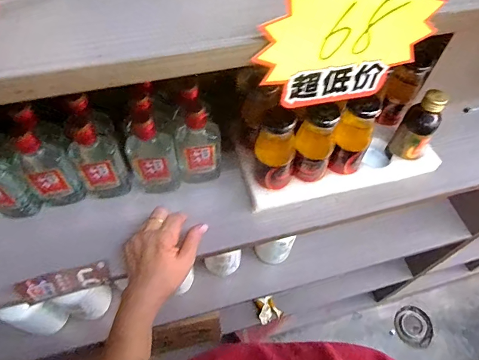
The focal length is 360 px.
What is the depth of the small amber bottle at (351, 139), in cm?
47.8
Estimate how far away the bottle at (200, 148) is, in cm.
48.8
